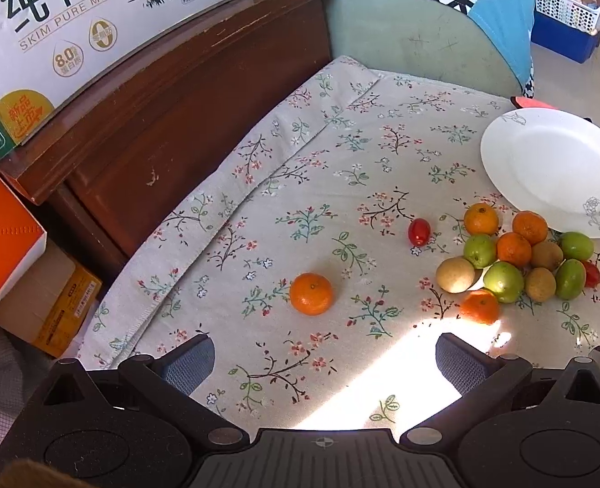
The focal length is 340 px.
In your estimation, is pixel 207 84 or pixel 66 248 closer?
pixel 207 84

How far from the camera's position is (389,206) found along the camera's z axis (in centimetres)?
31.3

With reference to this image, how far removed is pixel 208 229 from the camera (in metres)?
0.322

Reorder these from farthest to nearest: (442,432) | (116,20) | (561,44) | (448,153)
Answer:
(561,44), (448,153), (116,20), (442,432)

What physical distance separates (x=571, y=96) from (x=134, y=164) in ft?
4.885

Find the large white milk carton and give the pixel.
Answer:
(75, 18)

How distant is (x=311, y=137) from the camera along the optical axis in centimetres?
40.8

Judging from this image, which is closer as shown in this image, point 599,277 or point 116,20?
point 599,277

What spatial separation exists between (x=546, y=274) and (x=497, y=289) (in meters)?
0.044

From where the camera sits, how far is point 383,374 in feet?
0.734

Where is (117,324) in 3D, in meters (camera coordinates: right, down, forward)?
(-0.163, 0.069, 0.266)

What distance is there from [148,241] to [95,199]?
68 millimetres

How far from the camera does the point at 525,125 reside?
0.340m

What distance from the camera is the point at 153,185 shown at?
29.8cm

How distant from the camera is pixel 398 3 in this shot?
39.7 cm

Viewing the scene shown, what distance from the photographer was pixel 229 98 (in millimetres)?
347

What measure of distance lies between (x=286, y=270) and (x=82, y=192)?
19.0 centimetres

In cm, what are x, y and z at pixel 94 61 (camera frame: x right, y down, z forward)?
(-19.0, -16.6, 23.6)
